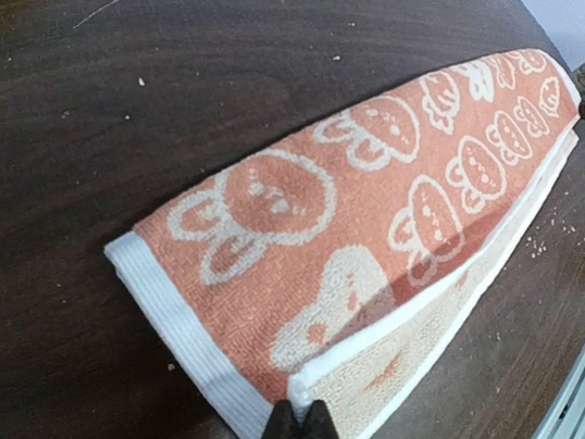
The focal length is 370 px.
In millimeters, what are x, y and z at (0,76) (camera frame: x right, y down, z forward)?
(-137, -68, 126)

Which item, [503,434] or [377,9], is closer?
[503,434]

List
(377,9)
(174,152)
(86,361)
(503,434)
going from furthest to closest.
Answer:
(377,9)
(503,434)
(174,152)
(86,361)

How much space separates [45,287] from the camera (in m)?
0.112

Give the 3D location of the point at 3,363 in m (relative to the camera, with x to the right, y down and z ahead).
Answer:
(-0.104, 0.051, 0.096)

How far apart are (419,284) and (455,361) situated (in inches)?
2.09

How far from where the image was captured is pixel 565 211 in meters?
0.292

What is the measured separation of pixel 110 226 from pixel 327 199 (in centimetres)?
9.3

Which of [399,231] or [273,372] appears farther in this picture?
[399,231]

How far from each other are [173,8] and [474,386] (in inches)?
10.82

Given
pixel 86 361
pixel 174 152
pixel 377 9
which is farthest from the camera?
pixel 377 9

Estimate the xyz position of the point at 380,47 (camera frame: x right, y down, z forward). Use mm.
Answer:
(63, -125, 241)

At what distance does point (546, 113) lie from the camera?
1.017 feet

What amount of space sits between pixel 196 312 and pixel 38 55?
0.474 ft

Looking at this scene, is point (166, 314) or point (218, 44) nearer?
point (166, 314)

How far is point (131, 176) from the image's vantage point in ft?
0.459

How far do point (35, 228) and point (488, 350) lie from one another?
0.783 feet

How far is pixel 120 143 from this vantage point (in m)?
0.142

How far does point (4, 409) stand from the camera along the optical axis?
0.090 m

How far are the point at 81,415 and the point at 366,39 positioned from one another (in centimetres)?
27.2

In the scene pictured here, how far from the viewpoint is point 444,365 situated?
17.1 cm

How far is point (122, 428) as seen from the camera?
107 mm

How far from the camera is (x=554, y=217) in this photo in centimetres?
27.4
